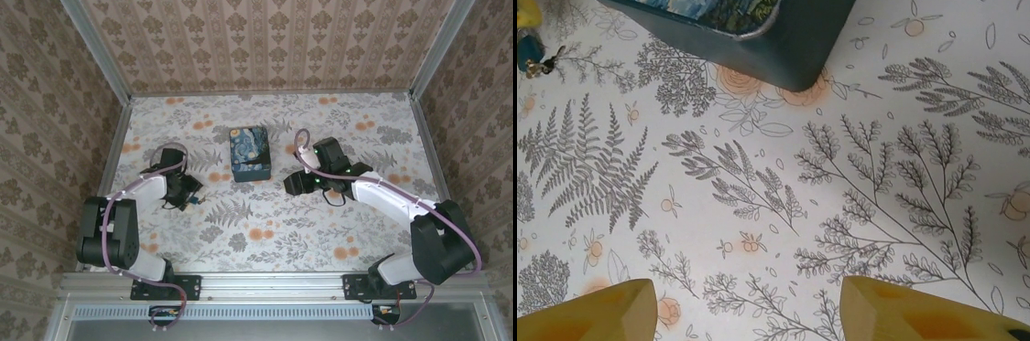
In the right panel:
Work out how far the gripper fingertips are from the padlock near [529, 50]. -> Approximately 30.3 centimeters.
